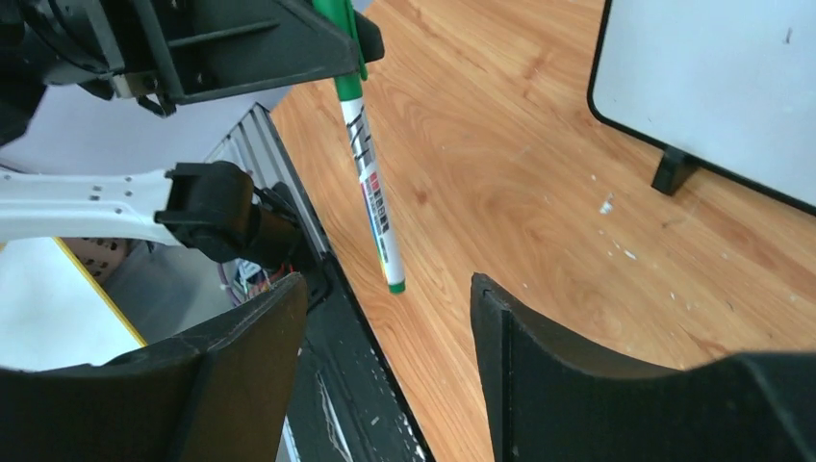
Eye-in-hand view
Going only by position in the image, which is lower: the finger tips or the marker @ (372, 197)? the finger tips
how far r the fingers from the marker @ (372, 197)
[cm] 5.4
